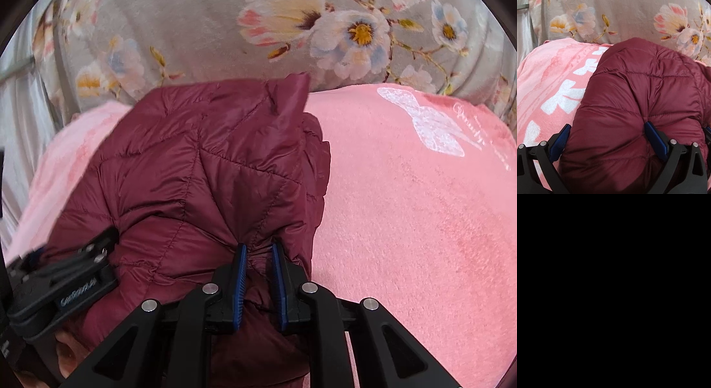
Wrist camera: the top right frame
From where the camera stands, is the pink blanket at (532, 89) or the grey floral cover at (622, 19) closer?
the pink blanket
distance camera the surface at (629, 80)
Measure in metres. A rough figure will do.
0.12 metres
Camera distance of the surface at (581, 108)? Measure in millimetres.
106 millimetres
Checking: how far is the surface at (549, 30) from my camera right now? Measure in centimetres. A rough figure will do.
33 centimetres
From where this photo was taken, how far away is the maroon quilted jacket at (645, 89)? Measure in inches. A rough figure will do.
5 inches
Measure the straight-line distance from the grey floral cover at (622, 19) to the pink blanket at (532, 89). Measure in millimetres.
463 millimetres
